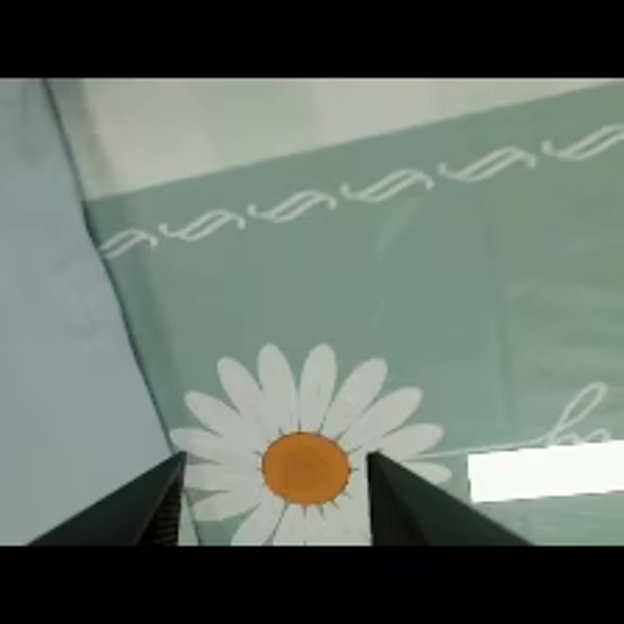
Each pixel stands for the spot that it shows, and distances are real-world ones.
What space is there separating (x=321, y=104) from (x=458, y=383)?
0.393 ft

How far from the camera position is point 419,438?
26.9 cm

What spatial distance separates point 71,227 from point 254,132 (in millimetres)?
82

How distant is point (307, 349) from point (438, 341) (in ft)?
0.170

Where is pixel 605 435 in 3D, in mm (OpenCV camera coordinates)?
(135, 36, 259)

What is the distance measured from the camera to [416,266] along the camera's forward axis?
242mm

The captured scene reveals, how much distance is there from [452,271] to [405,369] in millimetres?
43

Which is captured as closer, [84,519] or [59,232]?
[84,519]

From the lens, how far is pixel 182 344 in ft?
0.872

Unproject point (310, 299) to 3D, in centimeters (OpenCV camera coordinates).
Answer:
(1.6, -1.9, 25.2)

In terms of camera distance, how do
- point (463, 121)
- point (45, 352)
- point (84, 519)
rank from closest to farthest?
point (84, 519) < point (463, 121) < point (45, 352)

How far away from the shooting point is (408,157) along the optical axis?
0.751 feet

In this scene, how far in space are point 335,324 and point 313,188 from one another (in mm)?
54

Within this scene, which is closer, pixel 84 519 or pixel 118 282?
pixel 84 519

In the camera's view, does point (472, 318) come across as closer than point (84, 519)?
No

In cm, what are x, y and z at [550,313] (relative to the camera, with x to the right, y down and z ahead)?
(10.6, -1.3, 24.3)

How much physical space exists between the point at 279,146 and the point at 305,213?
0.026 metres

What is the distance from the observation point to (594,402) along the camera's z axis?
0.253 metres

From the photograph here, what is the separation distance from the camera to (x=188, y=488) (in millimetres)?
294

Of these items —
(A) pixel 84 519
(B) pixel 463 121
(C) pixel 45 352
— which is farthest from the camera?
(C) pixel 45 352

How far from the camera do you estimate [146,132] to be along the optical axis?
0.774ft

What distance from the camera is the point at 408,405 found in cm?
26.4

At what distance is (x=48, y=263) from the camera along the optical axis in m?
0.259
